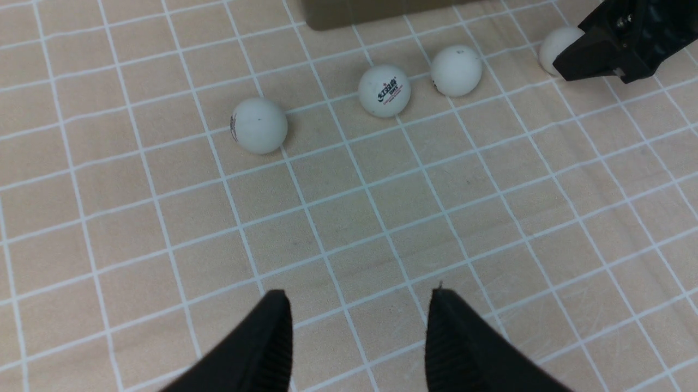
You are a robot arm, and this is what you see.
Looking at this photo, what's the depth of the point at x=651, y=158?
Measured from the camera, the point at x=651, y=158 is 405 mm away.

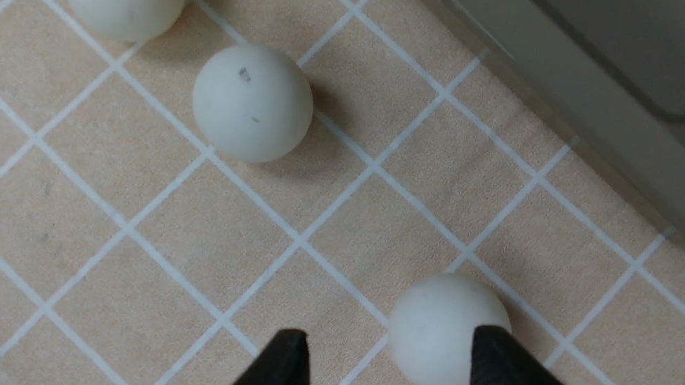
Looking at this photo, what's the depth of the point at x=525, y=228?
Measured from the camera, the point at x=525, y=228 is 227 mm away.

